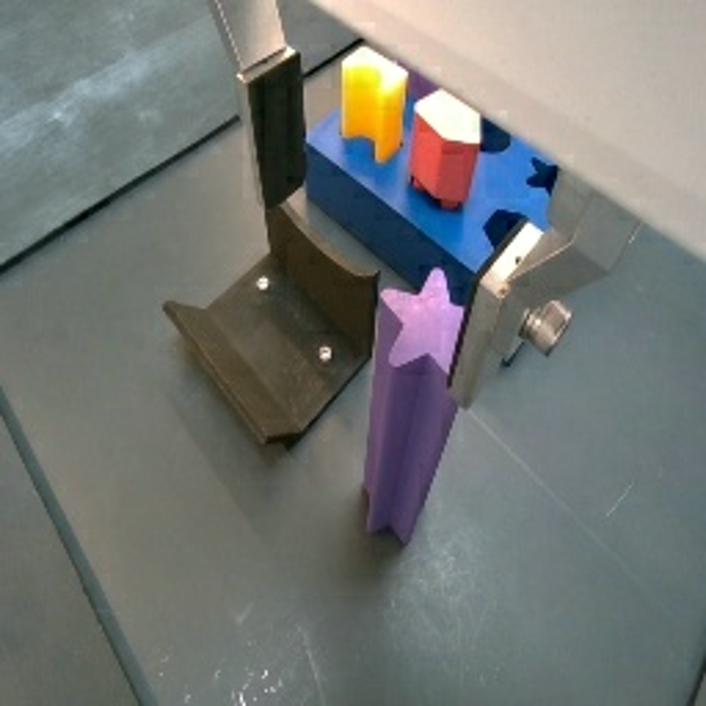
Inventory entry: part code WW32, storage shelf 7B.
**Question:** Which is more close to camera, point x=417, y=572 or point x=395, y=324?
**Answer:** Point x=395, y=324.

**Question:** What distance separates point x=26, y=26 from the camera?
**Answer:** About 382 mm.

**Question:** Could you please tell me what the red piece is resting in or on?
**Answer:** The blue block with shaped holes.

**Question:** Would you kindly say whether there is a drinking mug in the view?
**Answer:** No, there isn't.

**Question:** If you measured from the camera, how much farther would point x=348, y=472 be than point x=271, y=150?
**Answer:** About 141 mm.

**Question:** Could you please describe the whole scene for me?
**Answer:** A metal gripper reaches over a grey surface, with a tall purple star-shaped piece standing by one of its fingers. A dark, angled holder with two bright screws sits nearby. Behind it is a blue block with shaped holes, with yellow and red pieces on it.

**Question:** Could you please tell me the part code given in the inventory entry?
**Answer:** The part code is WW32.

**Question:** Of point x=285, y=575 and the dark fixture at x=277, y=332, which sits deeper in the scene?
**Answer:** The dark fixture at x=277, y=332.

